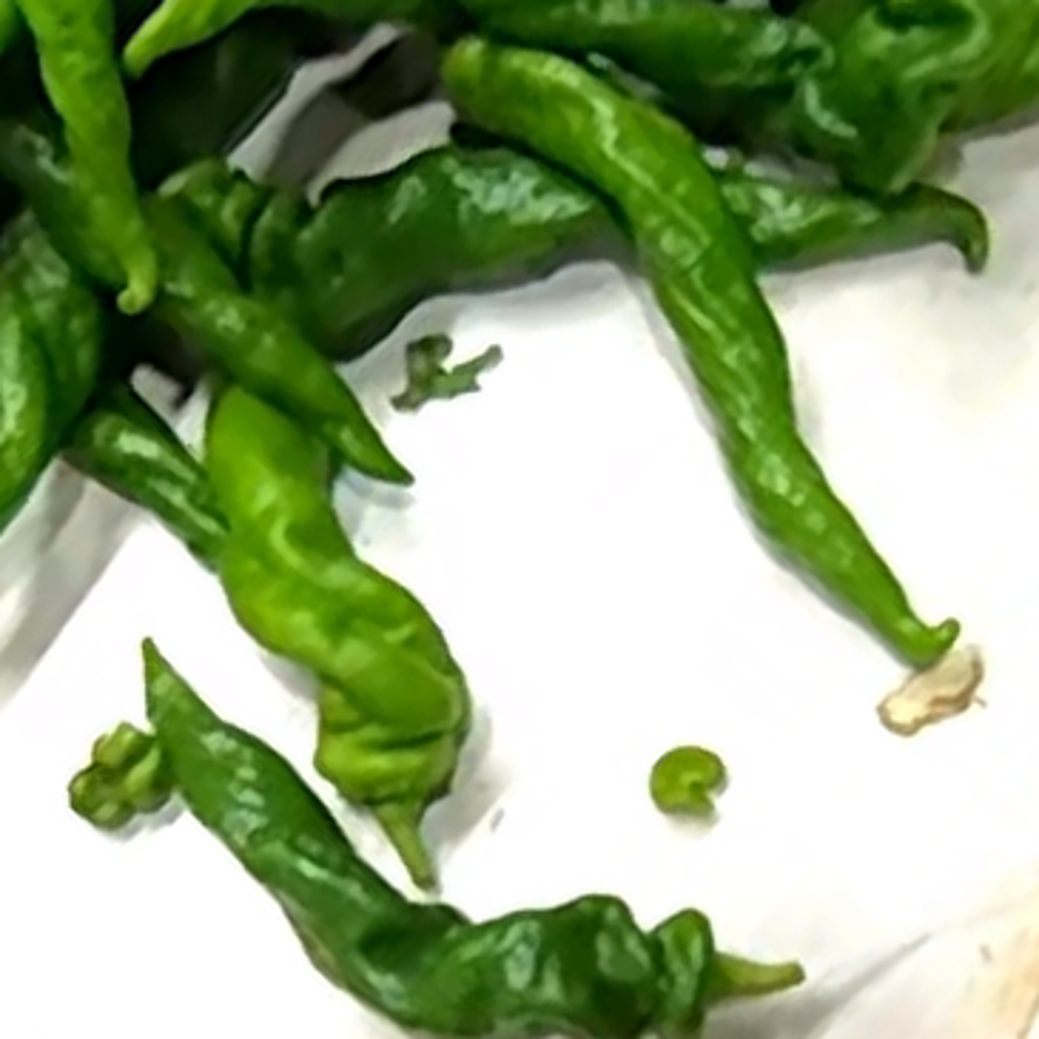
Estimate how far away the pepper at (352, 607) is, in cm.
46.6
